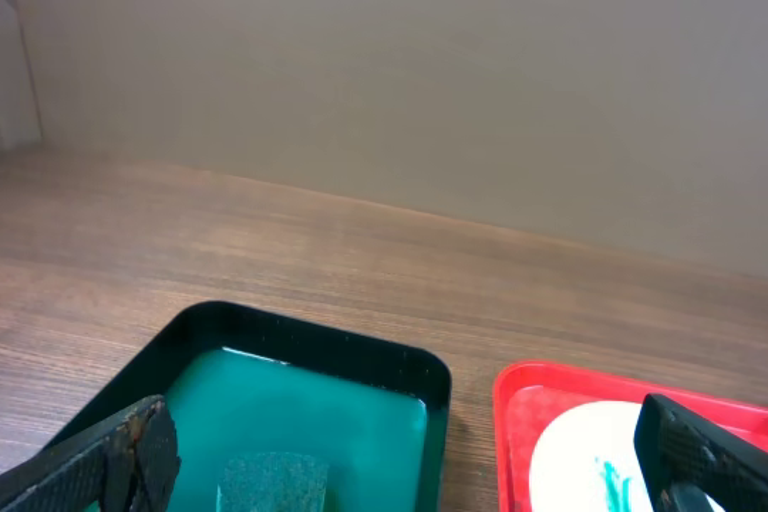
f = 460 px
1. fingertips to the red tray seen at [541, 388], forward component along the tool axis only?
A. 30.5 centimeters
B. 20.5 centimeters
B
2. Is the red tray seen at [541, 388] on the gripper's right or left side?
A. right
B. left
A
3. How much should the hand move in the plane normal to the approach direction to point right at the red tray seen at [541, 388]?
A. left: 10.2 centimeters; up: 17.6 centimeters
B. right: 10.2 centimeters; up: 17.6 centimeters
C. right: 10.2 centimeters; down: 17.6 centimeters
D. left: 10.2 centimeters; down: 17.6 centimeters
C
